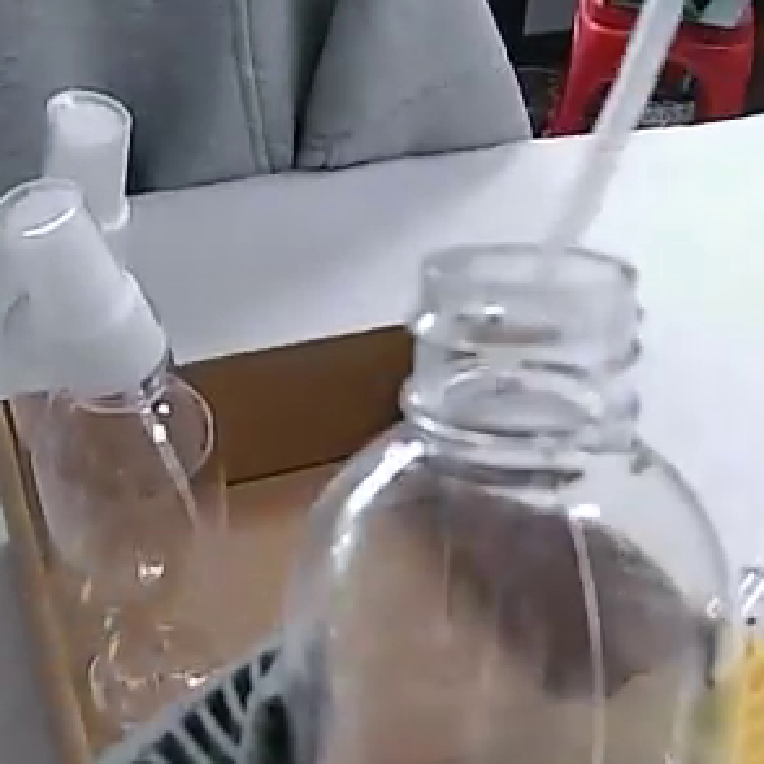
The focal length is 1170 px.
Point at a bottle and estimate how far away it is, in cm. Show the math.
Position in the image: (123, 437)
Endpoints: (33, 466), (212, 423)
Apparent size = √((212 - 33)² + (466 - 423)²) = 184 px
True size ≈ 4.2 cm
Depth = focal length × true size / apparent size = 1170 × 4.2 / 184 = 26.7 cm
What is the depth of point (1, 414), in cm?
32.8
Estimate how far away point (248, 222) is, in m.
0.547
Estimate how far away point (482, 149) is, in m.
0.627
